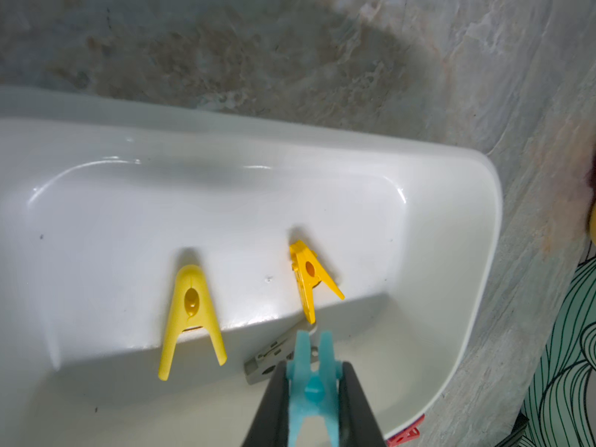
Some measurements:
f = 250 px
Q: The blue clothespin near <311, 390> — depth?
1: 14 cm
2: 8 cm
A: 2
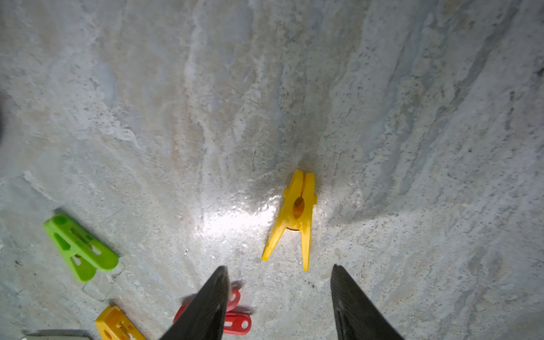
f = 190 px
Q: Point <481, 223> — depth?
1: 96 cm
2: 11 cm
3: 46 cm
4: 22 cm
A: 2
